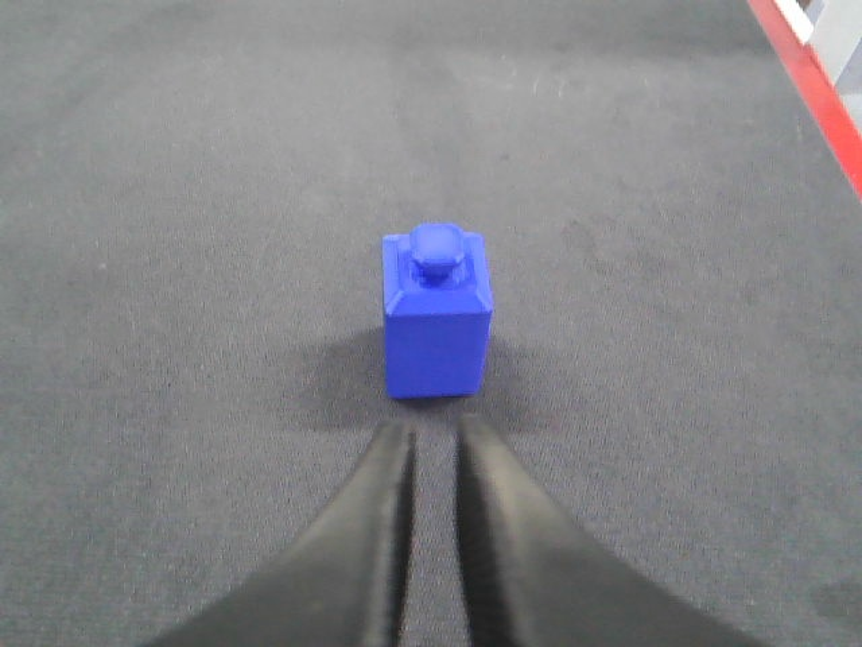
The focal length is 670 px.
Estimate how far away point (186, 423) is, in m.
0.310
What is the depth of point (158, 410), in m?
0.313
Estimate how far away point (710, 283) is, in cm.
38.3
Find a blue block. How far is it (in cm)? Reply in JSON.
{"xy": [438, 302], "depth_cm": 27.4}
